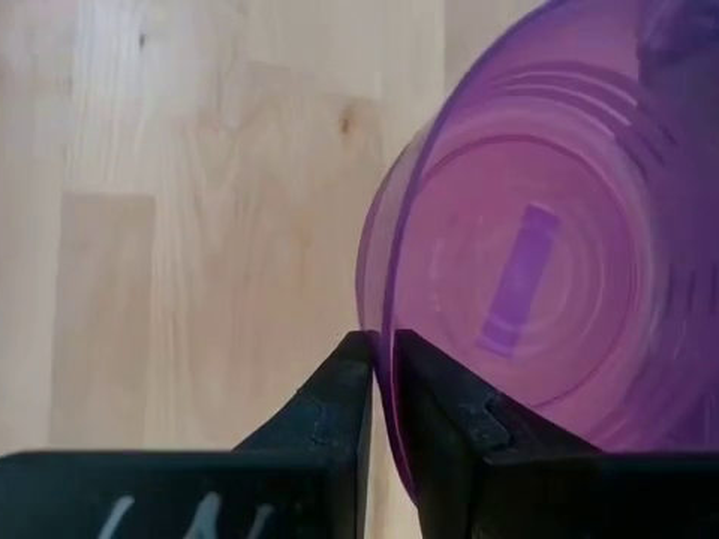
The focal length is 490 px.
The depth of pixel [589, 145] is 6 in.
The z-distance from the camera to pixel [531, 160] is 6 in.
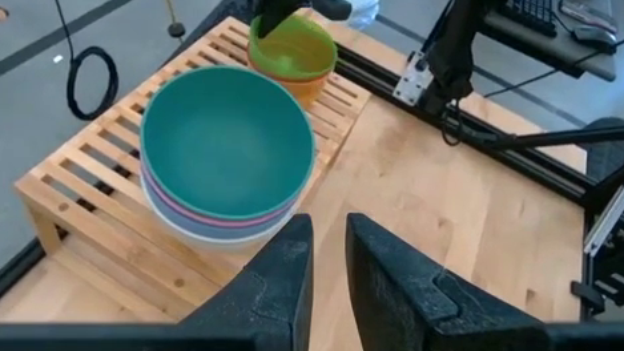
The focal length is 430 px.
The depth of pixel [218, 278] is 17 in.
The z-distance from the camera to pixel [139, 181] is 19 in.
